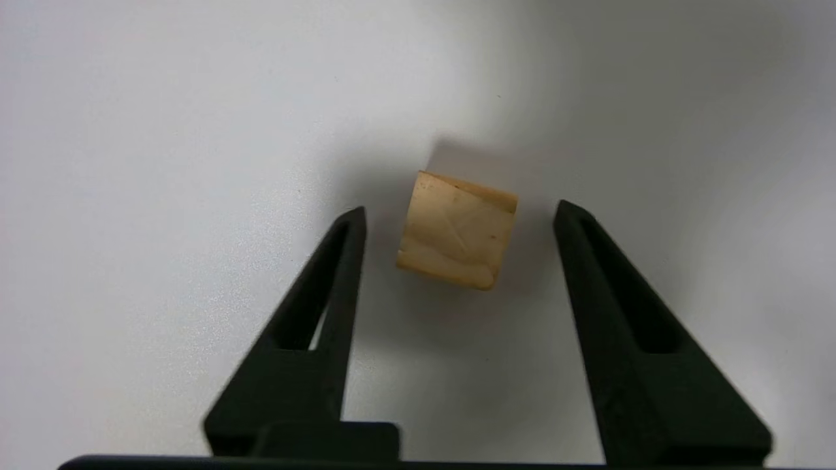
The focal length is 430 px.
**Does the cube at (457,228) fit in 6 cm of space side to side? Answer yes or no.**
Yes

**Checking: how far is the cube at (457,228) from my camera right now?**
10.4 cm

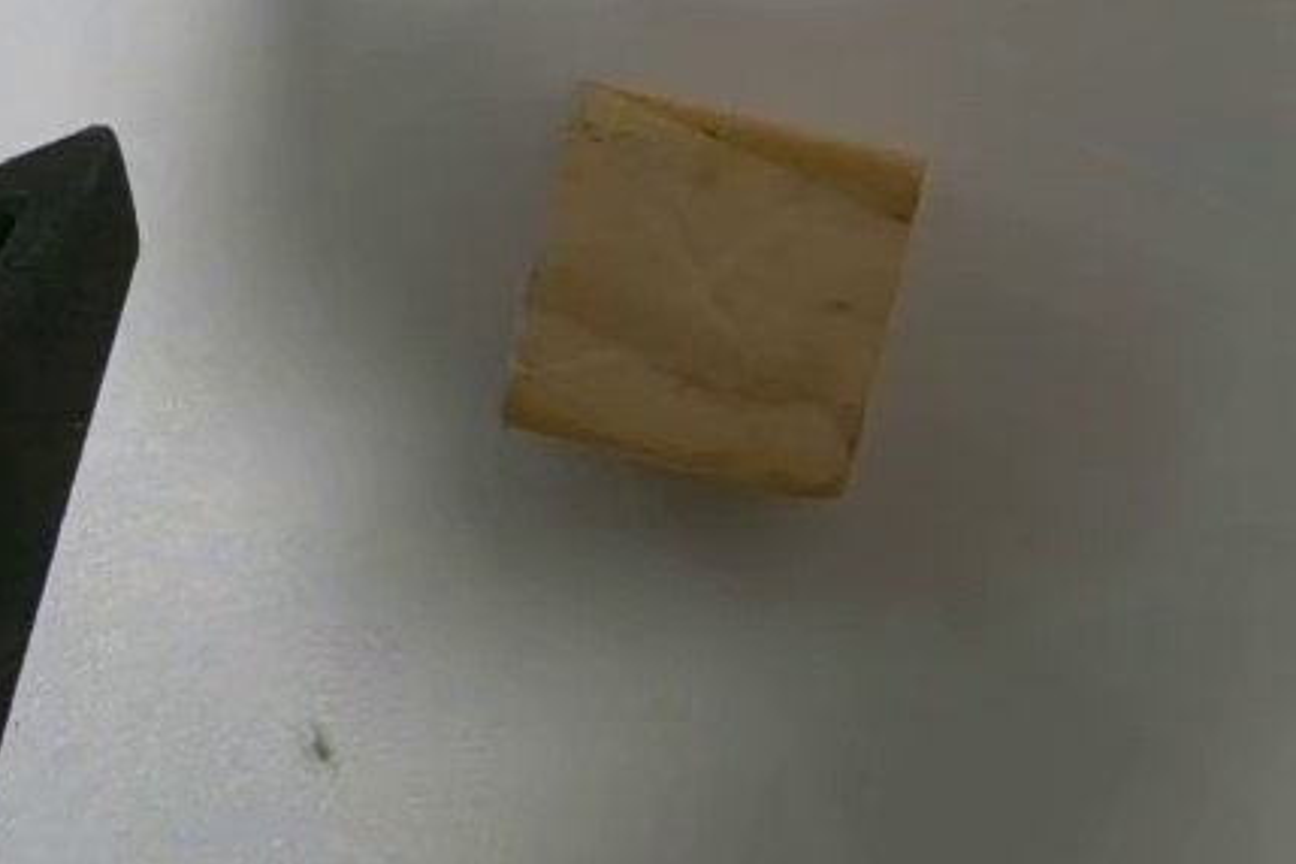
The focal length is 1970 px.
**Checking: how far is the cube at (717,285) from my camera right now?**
13.8 cm

